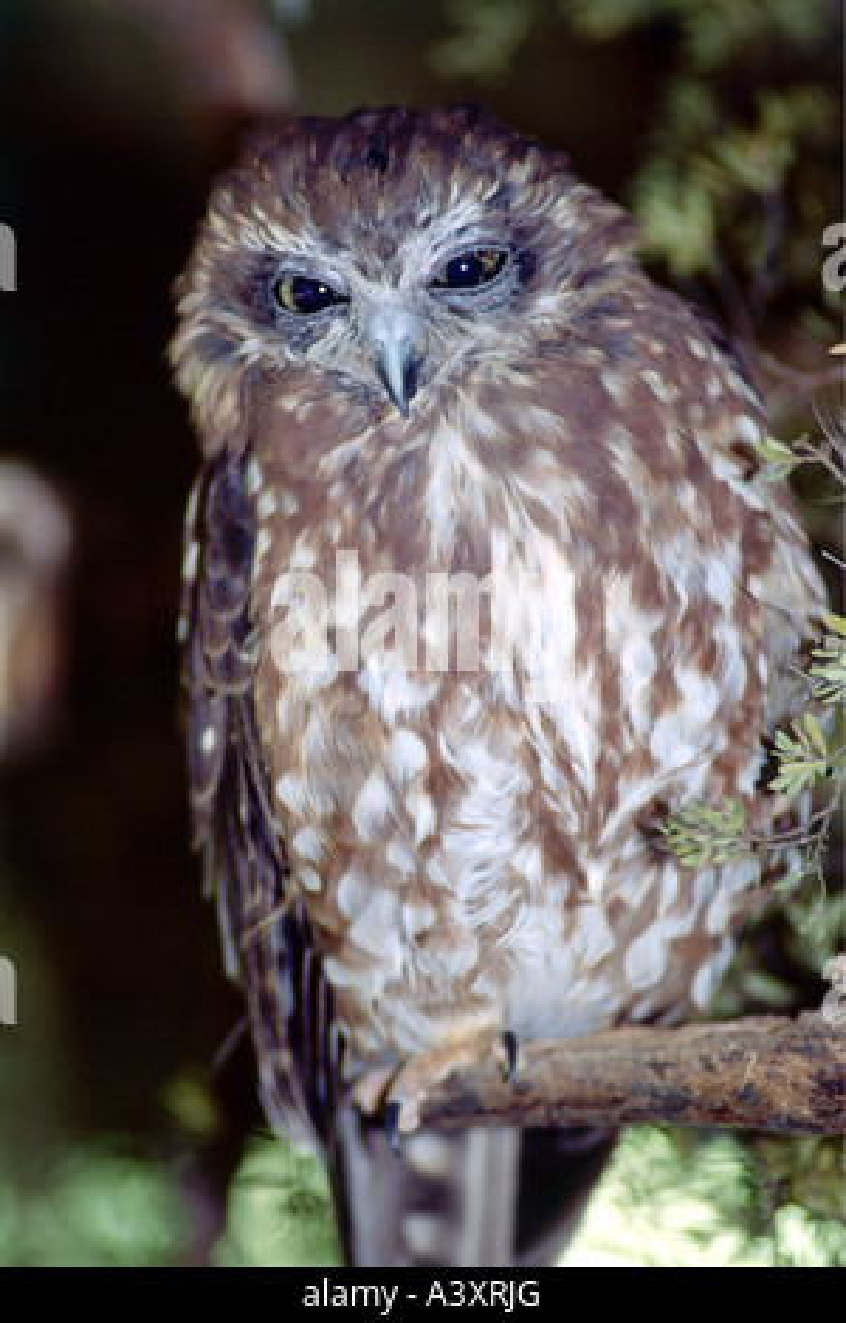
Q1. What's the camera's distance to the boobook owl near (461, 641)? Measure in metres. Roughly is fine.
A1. Somewhere near 0.40 m.

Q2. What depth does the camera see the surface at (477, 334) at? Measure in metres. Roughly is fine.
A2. That's 0.40 m.

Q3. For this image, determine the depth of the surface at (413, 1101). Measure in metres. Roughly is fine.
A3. 0.43 m, roughly.

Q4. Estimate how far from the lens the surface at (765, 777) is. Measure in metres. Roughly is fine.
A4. The surface at (765, 777) sits about 0.41 m away.

